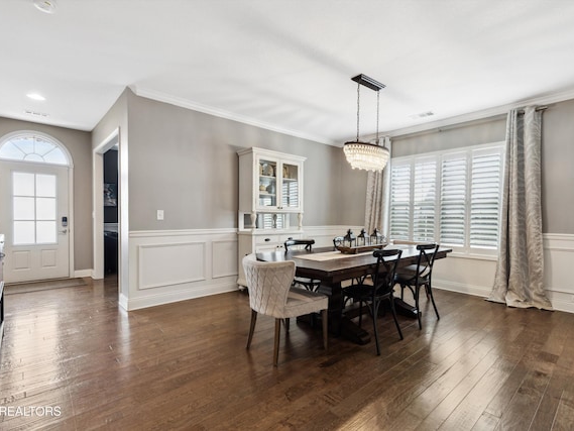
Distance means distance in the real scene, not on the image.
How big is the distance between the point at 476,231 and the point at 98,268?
248 inches

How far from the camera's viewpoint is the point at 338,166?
6.34 metres

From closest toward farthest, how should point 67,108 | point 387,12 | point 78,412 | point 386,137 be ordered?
point 78,412 → point 387,12 → point 67,108 → point 386,137

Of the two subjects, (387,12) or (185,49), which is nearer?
(387,12)

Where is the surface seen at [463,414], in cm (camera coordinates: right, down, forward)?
(106, 119, 176)

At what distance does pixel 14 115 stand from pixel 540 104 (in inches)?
297

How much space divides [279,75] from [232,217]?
2199mm

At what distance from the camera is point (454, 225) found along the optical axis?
4628mm

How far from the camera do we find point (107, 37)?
2651mm

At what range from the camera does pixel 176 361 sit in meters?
2.41

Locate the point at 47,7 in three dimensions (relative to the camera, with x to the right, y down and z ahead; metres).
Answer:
(-1.76, -1.53, 2.24)

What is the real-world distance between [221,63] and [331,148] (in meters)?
3.57

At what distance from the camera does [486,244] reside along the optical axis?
4.30 metres

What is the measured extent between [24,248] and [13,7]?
413 centimetres

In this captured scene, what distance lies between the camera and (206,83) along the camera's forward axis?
11.6 feet

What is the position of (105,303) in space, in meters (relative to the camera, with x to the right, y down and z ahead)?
(-2.37, 1.15, 3.95)

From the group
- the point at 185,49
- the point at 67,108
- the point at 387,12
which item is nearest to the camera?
the point at 387,12

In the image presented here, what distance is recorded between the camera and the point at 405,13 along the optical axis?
226 centimetres

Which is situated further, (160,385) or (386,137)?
(386,137)

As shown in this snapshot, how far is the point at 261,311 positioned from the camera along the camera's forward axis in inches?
95.6

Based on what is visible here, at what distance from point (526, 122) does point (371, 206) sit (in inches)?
99.5

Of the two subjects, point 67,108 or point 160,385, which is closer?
point 160,385

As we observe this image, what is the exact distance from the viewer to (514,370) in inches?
88.3
